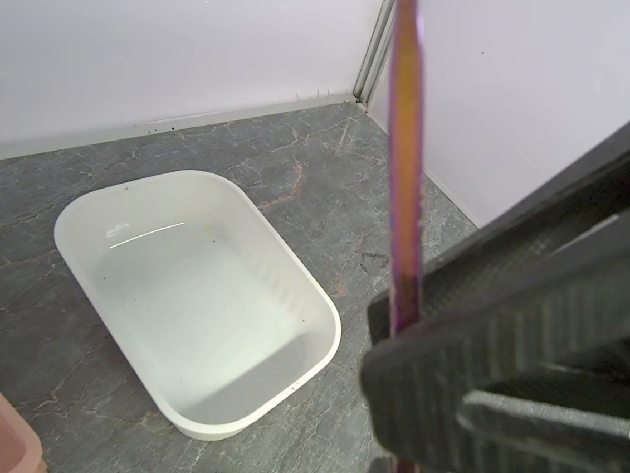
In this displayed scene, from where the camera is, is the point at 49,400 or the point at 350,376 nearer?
the point at 49,400

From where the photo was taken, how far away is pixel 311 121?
681mm

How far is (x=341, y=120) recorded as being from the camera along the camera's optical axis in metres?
0.709

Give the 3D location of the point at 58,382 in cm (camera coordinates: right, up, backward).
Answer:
(-20.1, -11.2, -35.1)

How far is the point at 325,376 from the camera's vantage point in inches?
15.68

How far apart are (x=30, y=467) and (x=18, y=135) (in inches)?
14.87

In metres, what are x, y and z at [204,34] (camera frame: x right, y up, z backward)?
(-0.134, 0.242, -0.552)

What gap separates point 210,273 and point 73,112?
0.248m

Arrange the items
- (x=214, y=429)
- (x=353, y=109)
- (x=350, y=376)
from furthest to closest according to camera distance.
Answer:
(x=353, y=109) > (x=350, y=376) > (x=214, y=429)

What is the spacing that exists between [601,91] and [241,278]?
0.550 metres

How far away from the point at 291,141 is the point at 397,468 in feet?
1.941

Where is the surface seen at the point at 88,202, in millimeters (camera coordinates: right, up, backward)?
(-192, 25, -388)

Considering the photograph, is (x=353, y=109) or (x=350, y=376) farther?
(x=353, y=109)

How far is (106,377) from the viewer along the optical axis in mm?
359

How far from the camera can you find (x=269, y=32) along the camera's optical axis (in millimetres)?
606

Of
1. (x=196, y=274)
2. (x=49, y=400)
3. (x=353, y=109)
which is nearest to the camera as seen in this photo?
(x=49, y=400)

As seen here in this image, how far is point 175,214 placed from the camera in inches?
18.09

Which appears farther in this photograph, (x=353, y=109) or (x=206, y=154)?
(x=353, y=109)

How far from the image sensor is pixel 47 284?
40.0cm

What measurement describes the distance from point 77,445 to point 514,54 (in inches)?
27.39

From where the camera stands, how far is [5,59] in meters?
0.456

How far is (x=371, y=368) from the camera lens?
0.192 ft

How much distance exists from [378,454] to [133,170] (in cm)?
41.3
